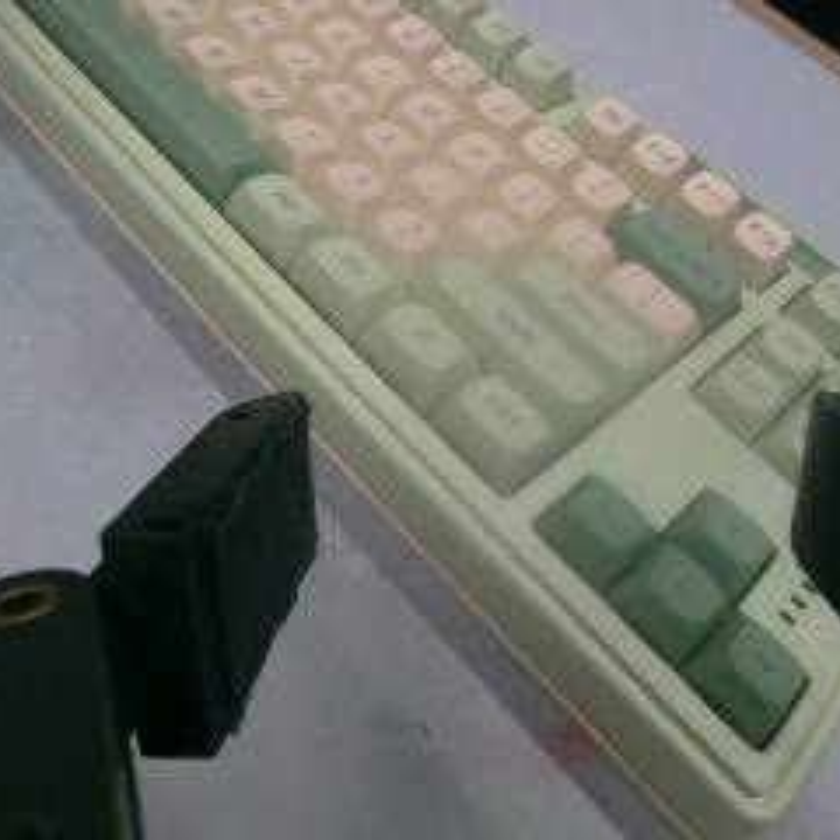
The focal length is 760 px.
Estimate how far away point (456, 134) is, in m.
0.21
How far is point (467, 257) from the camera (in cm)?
18.2
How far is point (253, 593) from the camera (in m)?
0.08
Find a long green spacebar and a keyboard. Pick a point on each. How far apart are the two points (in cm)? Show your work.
Long green spacebar: at (190, 131), depth ≈ 17.6 cm
Keyboard: at (474, 260), depth ≈ 18.1 cm
Offset in the image plane ≈ 7.2 cm
Depth offset = 18.1 - 17.6 = 0.5 cm
Distance = √(offset in the image plane² + depth offset²) = √(7.2² + 0.5²) = 7.2 cm
